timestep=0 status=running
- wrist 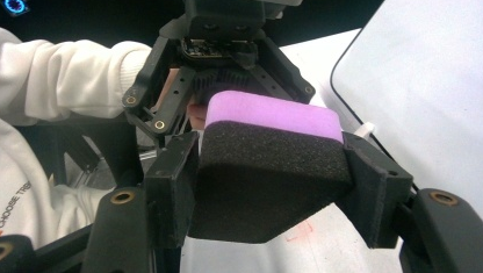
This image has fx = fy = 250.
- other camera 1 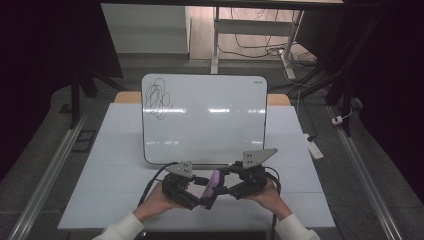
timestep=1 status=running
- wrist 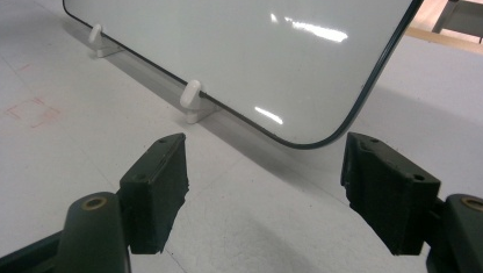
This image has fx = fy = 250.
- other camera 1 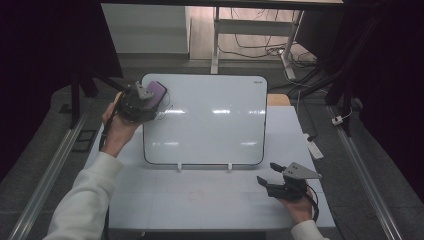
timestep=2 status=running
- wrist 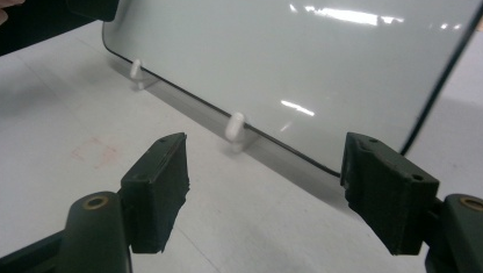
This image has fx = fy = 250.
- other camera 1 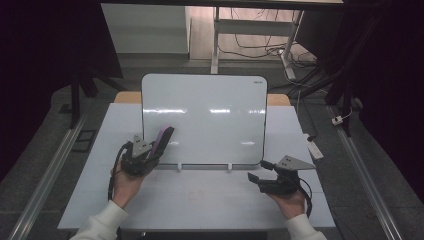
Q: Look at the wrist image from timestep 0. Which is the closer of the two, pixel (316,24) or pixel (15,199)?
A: pixel (15,199)
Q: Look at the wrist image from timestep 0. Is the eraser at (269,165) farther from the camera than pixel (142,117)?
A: no
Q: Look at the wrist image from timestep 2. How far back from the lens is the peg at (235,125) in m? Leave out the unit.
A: 0.201
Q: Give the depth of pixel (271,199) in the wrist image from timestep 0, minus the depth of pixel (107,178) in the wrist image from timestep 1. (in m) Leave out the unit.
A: -0.084
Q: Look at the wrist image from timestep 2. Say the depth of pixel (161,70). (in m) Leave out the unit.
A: 0.272
